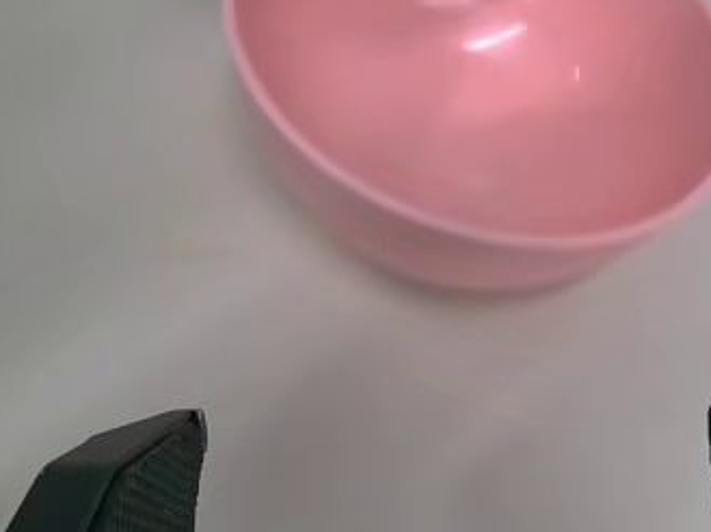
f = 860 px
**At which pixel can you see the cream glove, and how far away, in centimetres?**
not found

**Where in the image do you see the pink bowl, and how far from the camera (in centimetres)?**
<487, 70>, 27.9cm

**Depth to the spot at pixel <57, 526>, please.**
roughly 6.9cm

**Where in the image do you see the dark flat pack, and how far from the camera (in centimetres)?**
not in frame

